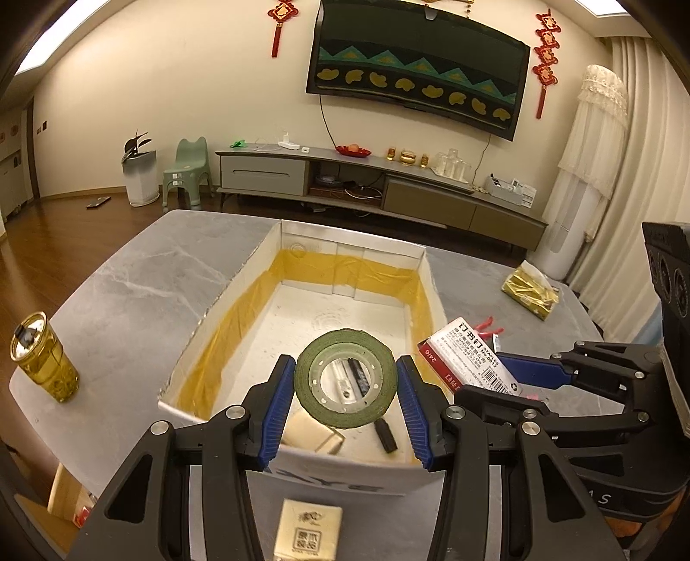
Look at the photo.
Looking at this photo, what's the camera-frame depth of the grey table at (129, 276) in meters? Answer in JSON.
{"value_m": 0.410}
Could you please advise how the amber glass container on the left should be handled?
Gently, keeping it upright
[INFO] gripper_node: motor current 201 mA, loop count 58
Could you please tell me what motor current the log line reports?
The log line reports a motor current of 201 mA.
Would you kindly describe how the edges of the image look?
Curved by wide-angle distortion
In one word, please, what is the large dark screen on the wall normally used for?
Viewing
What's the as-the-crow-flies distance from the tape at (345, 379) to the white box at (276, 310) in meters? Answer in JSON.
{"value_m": 0.159}
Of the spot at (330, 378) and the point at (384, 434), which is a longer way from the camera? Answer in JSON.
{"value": "spot at (330, 378)"}
